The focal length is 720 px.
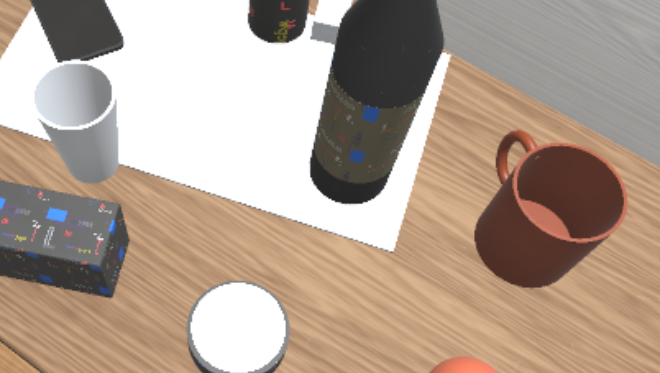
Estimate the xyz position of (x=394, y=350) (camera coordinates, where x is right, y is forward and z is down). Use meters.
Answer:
(0.055, 0.621, 0.142)

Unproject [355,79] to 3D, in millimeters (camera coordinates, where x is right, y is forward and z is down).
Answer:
(16, 538, -76)

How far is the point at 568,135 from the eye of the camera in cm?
76.0

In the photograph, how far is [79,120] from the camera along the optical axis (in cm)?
65.0

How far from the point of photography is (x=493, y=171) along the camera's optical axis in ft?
2.383

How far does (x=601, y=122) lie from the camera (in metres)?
1.218

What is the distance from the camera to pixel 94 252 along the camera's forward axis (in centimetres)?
55.0

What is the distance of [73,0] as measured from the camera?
75.0 centimetres

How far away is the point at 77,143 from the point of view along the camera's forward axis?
0.584 metres

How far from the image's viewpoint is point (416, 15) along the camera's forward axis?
49.9 cm

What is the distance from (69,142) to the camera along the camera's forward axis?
0.581 m

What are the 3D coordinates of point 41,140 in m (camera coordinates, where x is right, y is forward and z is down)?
(-0.279, 0.675, -0.045)
